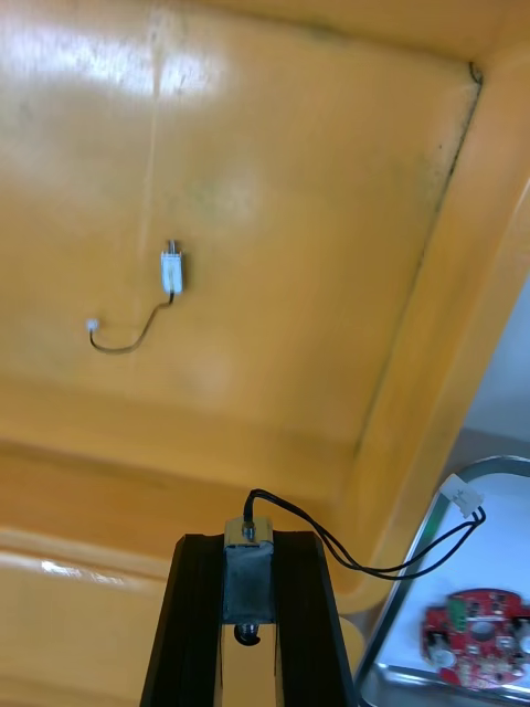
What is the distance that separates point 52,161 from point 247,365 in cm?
15.6

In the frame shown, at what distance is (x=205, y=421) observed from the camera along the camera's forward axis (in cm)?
28.3

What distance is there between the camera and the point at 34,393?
284mm

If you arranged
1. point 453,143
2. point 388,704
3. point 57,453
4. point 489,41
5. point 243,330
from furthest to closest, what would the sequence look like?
point 388,704 > point 57,453 > point 243,330 > point 453,143 > point 489,41

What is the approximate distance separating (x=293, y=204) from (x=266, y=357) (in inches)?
3.52

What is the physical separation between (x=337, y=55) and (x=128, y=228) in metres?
0.14

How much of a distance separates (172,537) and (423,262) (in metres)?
0.21

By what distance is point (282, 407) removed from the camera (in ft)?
0.90

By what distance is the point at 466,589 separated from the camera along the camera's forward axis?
0.32 metres

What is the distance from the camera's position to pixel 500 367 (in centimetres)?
25.8

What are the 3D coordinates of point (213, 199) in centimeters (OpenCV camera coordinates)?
(-2.2, -7.6, 23.1)

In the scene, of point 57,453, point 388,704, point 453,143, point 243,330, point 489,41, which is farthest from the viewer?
point 388,704

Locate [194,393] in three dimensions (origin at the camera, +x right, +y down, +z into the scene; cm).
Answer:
(-3.8, 3.2, 27.6)

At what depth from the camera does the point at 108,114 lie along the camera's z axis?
0.22m

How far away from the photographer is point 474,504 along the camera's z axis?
0.29 metres

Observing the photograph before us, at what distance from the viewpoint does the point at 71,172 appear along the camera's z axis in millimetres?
231

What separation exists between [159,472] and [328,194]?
20.9 cm

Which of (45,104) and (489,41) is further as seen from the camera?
(45,104)

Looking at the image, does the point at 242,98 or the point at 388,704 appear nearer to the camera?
the point at 242,98

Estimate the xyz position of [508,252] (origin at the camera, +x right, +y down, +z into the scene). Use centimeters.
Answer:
(9.9, -3.5, 16.8)

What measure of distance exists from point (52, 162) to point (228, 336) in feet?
0.44

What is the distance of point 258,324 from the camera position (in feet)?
0.84
